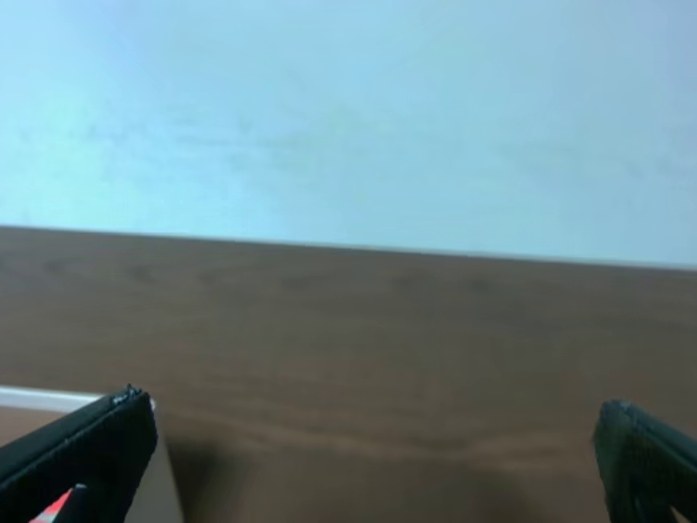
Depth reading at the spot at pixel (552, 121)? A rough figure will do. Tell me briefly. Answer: Estimated at 54 cm.
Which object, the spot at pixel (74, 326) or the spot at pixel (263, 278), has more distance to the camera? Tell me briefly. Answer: Farther: the spot at pixel (263, 278)
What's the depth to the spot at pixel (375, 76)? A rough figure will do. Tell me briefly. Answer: I'd estimate 54 cm.
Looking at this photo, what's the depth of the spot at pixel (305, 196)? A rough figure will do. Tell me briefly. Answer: I'd estimate 62 cm.
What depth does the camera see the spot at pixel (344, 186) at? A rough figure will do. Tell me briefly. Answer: Its depth is about 61 cm.
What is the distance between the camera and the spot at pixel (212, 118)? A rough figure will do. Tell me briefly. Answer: Depth: 59 cm.
